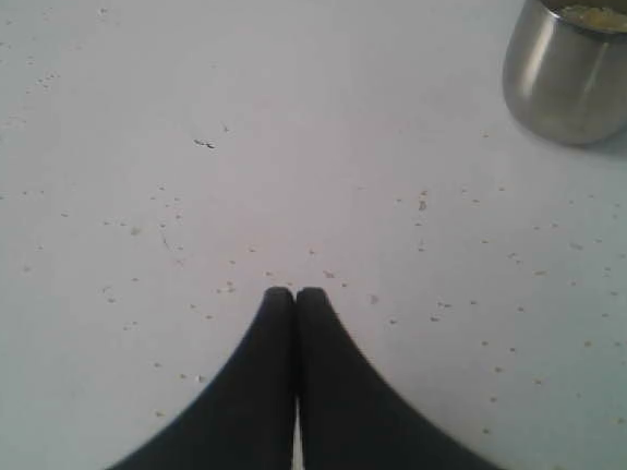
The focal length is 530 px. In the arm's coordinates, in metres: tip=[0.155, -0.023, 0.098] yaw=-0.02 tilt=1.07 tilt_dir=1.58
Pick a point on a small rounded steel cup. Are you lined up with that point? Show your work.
Small rounded steel cup: at (571, 50)
Spot straight below the gripper: (303, 462)
Error right in the picture ≈ 0.125 m
Error up in the picture ≈ 0.151 m
Picture right, in the arm's axes = (cos(yaw), sin(yaw)) = (cos(-0.02), sin(-0.02)) = (1.000, -0.020)
Picture up, in the arm's axes = (-sin(yaw), cos(yaw)) = (0.020, 1.000)
Move = error right * picture right + error up * picture up = 0.125 * (1.000, -0.020) + 0.151 * (0.020, 1.000) = (0.128, 0.148) m
Target = tip + move = (0.155, -0.023) + (0.128, 0.148) = (0.283, 0.125) m
Length of the move = sqrt(0.128^2 + 0.148^2) = 0.196 m
Lined up (within 0.02 m)? 0.196 >= 0.02, so no
